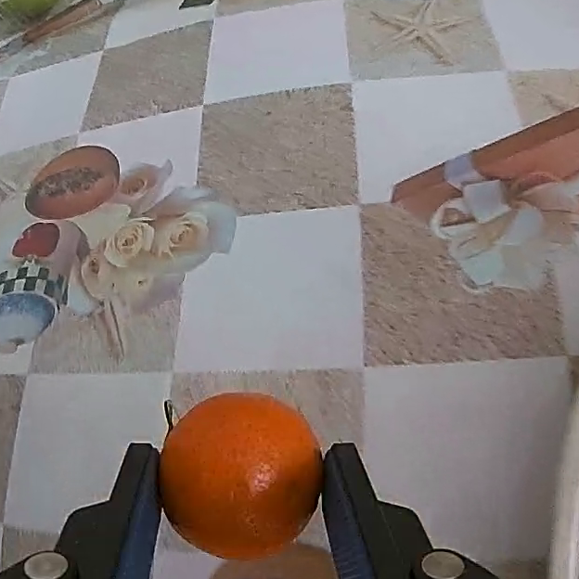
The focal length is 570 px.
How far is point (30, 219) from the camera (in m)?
0.258
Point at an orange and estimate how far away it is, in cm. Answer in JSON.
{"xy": [240, 465], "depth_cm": 10.9}
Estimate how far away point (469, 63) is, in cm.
21.0
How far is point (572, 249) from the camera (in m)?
0.169
